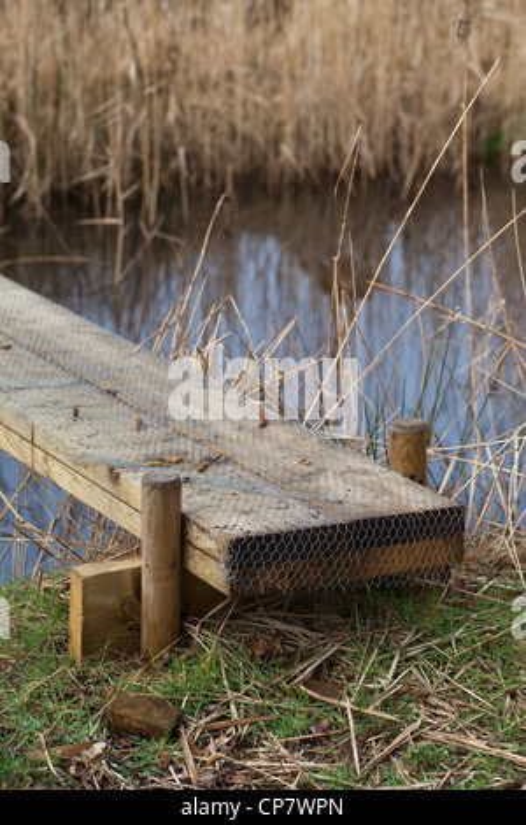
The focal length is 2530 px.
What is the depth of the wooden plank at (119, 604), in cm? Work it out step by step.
Edges: (68, 632), (224, 597)
Physical size ≈ 29.1 cm
Apparent size = sqrt((224 - 68)^2 + (632 - 597)^2) = 160 px
Distance from the camera = focal length * physical size / apparent size = 2530 * 29.1 / 160 = 460.1 cm
